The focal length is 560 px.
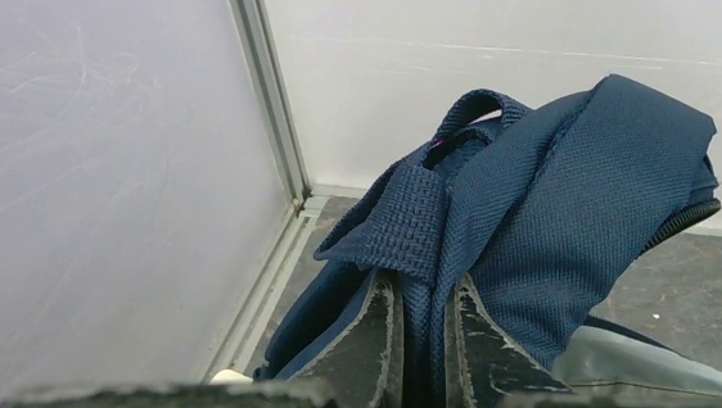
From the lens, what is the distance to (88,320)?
1.753 feet

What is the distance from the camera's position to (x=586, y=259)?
0.456ft

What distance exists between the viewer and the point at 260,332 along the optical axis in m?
0.695

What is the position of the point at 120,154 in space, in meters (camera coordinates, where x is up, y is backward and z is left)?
(0.046, -0.550, 0.221)

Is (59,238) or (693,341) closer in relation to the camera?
(59,238)

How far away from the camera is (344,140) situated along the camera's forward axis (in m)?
0.825

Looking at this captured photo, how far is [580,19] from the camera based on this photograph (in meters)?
0.601

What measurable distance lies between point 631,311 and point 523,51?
339 millimetres

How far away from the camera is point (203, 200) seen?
684mm

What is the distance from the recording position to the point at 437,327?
0.102 metres

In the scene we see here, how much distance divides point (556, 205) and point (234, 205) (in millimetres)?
649

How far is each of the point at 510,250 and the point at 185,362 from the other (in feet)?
2.038

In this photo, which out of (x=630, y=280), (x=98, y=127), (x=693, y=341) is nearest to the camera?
(x=98, y=127)

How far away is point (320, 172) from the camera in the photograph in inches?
34.78

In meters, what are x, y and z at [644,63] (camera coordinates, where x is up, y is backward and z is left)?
(0.164, -0.608, -0.329)

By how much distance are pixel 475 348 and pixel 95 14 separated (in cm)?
51.7

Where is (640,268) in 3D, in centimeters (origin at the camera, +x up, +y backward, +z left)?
(-8.4, -67.2, -36.0)

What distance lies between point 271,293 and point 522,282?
624 millimetres

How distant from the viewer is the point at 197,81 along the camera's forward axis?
25.58 inches

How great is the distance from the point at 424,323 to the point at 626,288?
25.28 inches

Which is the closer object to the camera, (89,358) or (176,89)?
(89,358)

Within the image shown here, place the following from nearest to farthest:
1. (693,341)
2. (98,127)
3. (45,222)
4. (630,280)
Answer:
(45,222) < (98,127) < (693,341) < (630,280)

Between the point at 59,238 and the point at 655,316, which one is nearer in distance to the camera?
the point at 59,238
